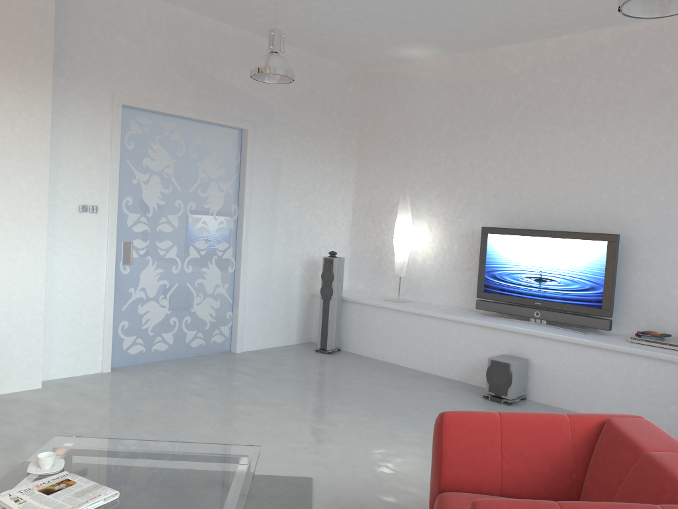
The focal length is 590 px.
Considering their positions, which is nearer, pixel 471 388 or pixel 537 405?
pixel 537 405

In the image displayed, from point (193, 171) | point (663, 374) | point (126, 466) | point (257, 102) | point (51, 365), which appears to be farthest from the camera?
point (257, 102)

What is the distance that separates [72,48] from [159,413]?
10.4 ft

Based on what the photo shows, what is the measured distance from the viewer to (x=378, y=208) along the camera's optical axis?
24.4ft

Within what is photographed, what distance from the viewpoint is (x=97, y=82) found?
5189 mm

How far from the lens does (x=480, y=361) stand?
5766 mm

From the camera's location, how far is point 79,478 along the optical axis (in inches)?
102

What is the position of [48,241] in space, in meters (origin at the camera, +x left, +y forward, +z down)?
(2.47, 5.00, -0.11)

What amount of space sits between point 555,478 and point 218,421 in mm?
2563

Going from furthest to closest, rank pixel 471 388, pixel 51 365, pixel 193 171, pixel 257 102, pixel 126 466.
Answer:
pixel 257 102, pixel 193 171, pixel 471 388, pixel 51 365, pixel 126 466

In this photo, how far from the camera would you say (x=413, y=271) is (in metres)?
7.06

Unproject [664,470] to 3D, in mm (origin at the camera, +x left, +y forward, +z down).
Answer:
(-1144, 2065, 760)

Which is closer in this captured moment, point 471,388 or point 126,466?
point 126,466

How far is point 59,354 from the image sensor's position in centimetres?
514

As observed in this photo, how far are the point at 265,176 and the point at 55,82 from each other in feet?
7.79

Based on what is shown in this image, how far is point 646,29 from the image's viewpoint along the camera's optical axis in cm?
530

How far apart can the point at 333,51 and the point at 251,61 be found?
1032mm

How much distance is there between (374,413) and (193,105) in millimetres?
3484

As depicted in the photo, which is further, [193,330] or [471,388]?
[193,330]

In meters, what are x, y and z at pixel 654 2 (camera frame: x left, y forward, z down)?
(-1.66, 3.10, -1.33)

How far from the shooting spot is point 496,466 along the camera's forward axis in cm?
257

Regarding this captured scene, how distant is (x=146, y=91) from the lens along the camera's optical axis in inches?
218

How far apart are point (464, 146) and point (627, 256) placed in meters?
2.11
